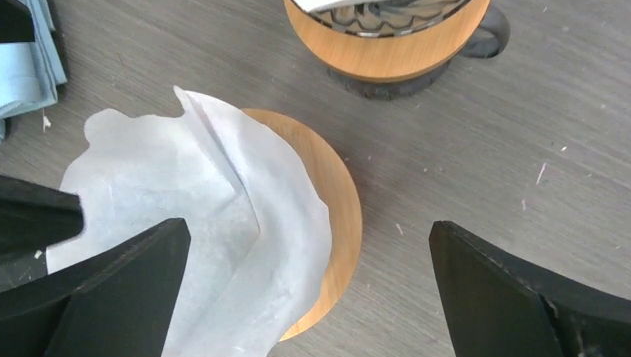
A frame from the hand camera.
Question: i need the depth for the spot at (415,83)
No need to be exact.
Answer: 0.32 metres.

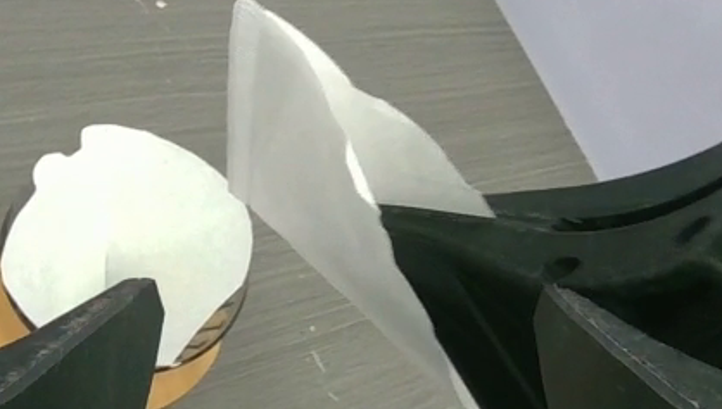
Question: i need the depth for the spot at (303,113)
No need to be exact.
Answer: 0.18 metres.

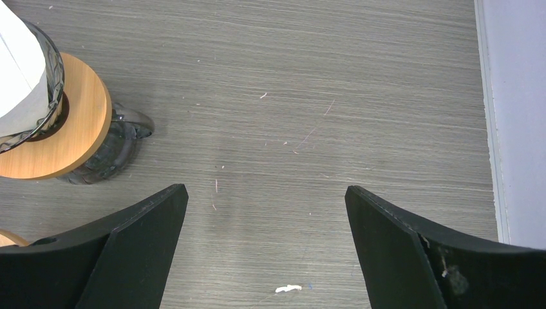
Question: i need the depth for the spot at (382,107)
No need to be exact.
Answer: 0.40 metres.

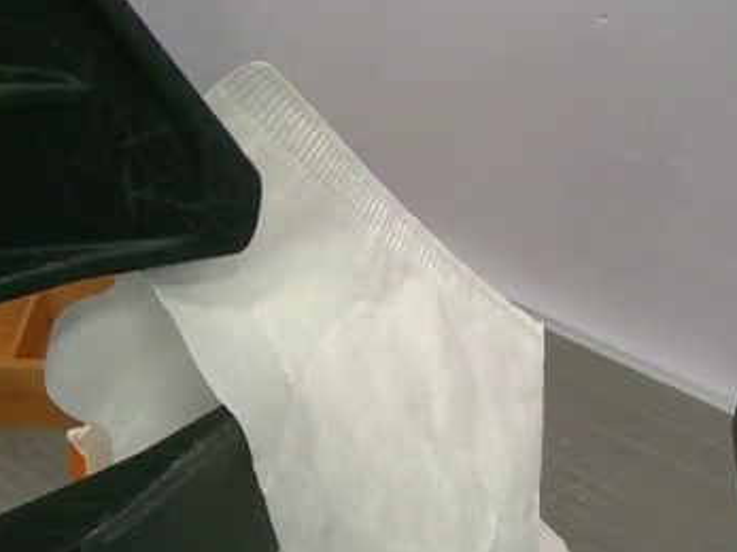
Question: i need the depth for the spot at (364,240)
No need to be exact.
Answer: 0.16 metres.

